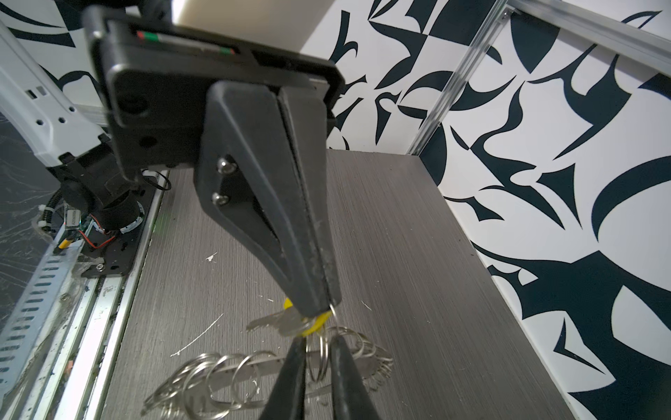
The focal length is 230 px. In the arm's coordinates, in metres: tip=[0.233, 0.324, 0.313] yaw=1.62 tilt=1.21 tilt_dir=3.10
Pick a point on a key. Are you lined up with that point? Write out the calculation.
Key: pixel (316, 324)
Where the gripper would land if lowered straight down: (265, 410)
Offset right in the image ~ -0.002 m
Offset up in the image ~ 0.005 m
Image right, in the arm's axes = (cos(yaw), sin(yaw)) = (cos(1.62), sin(1.62)) = (-0.049, 0.999)
Image up, in the arm's axes = (-sin(yaw), cos(yaw)) = (-0.999, -0.049)
Move = offset right * image right + offset up * image up = -0.002 * (-0.049, 0.999) + 0.005 * (-0.999, -0.049) = (-0.005, -0.002) m
Goal = tip + move = (0.233, 0.324) + (-0.005, -0.002) = (0.228, 0.322) m
Distance to move = sqrt((-0.005)**2 + (-0.002)**2) = 0.005 m
Lined up (within 0.02 m)? 0.005 < 0.02, so yes
